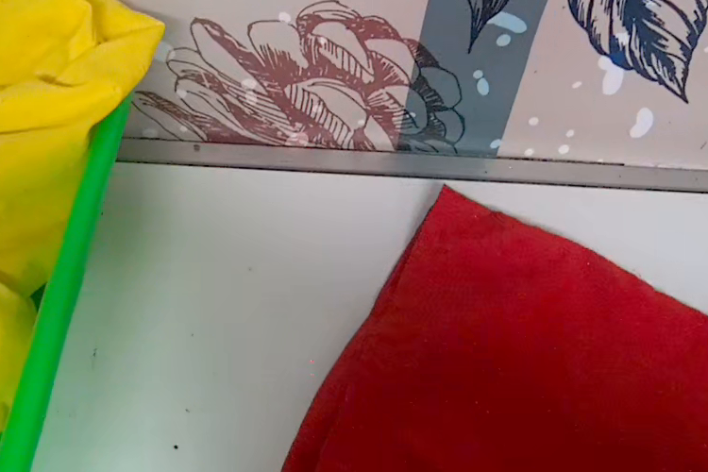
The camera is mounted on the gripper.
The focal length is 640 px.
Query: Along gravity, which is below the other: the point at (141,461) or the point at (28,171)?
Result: point at (141,461)
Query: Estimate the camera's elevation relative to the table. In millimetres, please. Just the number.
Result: 393
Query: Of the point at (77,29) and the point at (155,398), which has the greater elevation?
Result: point at (77,29)
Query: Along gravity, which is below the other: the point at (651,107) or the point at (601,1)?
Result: point at (651,107)
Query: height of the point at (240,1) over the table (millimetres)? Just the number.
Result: 107
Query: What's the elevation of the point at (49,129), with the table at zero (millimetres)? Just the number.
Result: 112
